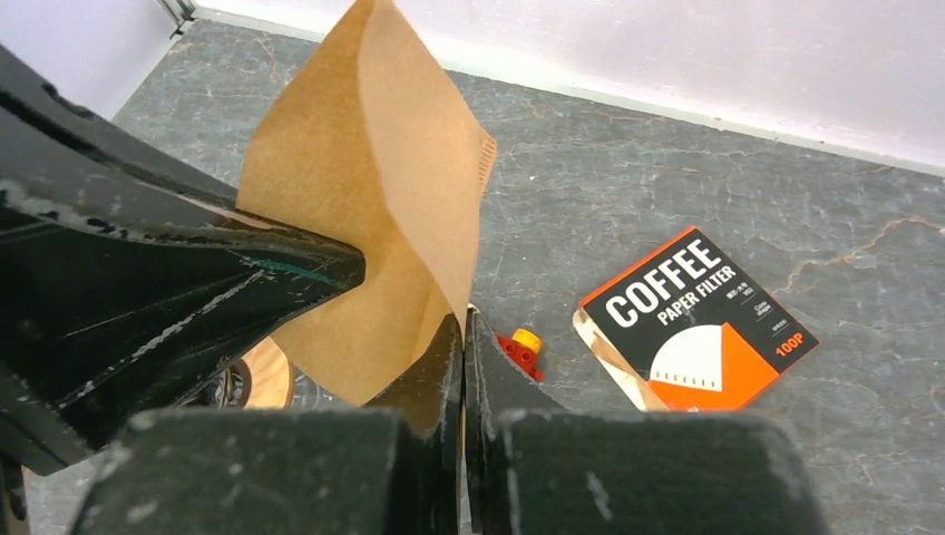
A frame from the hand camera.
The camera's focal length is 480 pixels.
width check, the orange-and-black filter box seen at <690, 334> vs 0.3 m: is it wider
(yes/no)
No
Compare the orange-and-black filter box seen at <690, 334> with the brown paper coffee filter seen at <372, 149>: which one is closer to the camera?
The brown paper coffee filter
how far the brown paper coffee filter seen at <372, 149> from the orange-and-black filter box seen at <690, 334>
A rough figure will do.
34 cm
